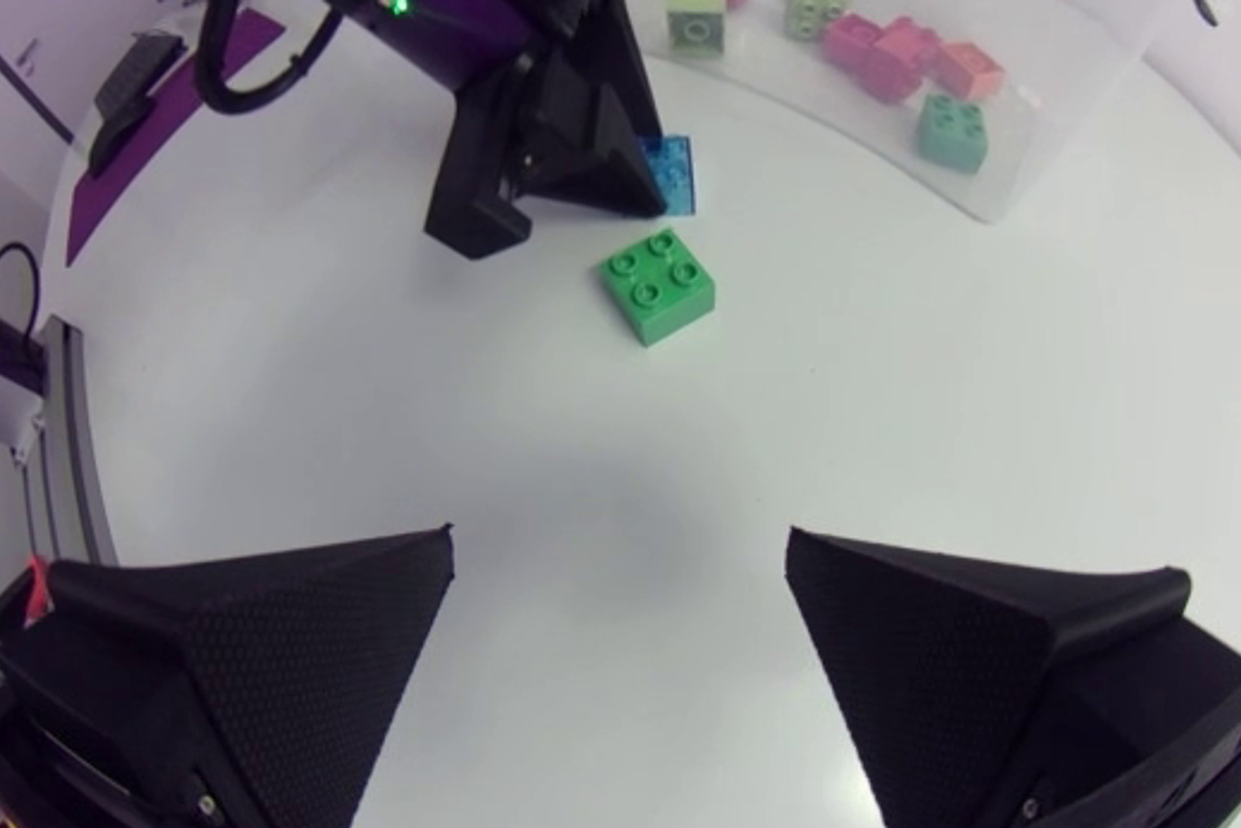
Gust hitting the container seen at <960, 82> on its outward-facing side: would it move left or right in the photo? Left
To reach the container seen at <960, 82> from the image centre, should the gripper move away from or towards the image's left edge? Away from
